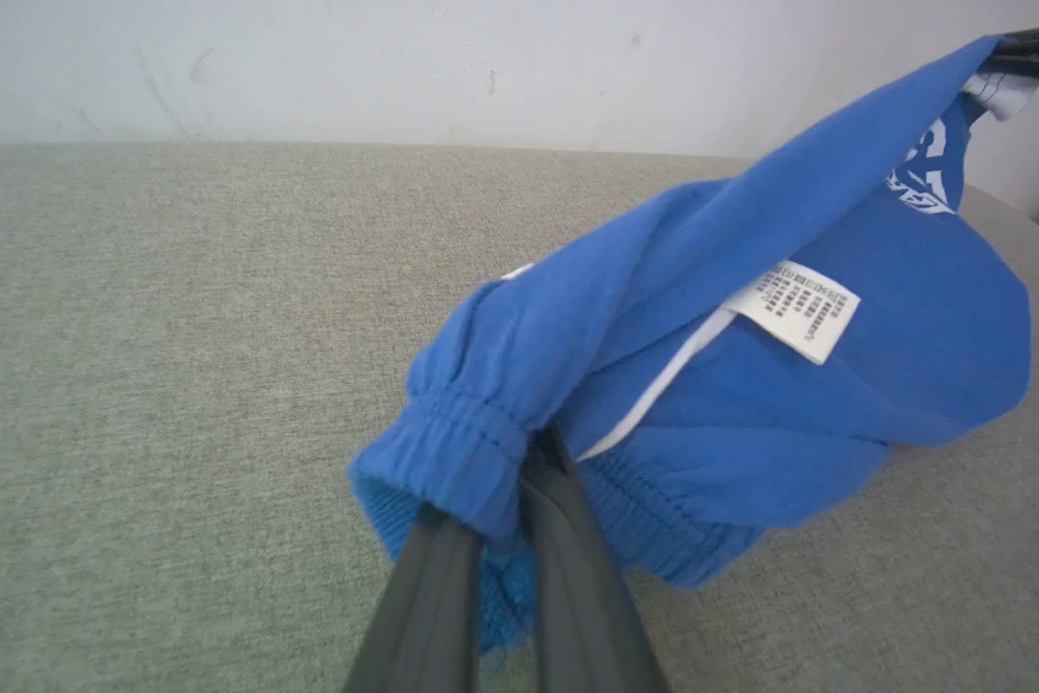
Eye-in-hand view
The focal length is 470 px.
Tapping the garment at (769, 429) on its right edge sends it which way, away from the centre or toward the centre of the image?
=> toward the centre
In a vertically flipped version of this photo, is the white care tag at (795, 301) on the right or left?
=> right
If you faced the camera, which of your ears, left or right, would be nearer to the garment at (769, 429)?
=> left
